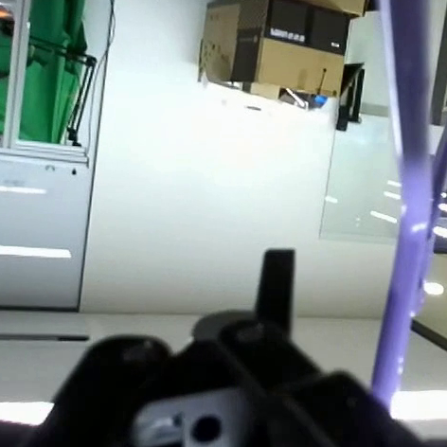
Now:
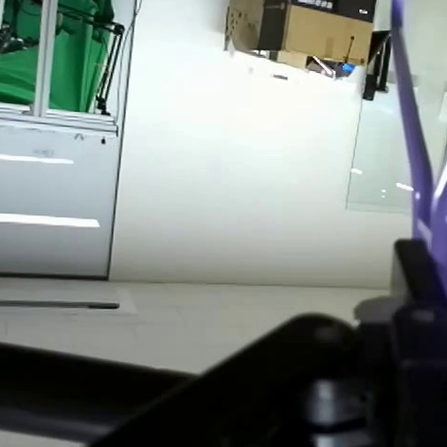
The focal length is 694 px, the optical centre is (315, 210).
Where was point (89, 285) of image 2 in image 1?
[59, 317]
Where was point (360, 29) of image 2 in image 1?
[332, 62]
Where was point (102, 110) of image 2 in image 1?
[73, 141]
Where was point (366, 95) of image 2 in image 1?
[339, 125]
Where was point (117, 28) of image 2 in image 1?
[90, 60]
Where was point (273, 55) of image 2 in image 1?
[246, 87]
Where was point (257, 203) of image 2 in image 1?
[230, 233]
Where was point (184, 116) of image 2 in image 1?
[157, 147]
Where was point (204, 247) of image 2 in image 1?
[176, 278]
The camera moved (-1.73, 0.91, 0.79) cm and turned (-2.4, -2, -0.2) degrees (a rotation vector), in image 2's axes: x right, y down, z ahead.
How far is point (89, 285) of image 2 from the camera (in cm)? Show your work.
Same point in image 1: (59, 317)
Lens distortion: small
Without the rotation = (59, 317) rotated by (2.4, 2, 0.2) degrees = (87, 285)
Disparity in x = 87 - 89 = -2 px, too small to triangulate
Depth by eye: about 421.0 cm
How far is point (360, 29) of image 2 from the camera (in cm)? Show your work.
Same point in image 1: (332, 62)
Lens distortion: small
Without the rotation = (332, 62) rotated by (2.4, 2, 0.2) degrees = (357, 31)
Disparity in x = 357 - 360 = -3 px, too small to triangulate
Depth by eye: about 382.9 cm
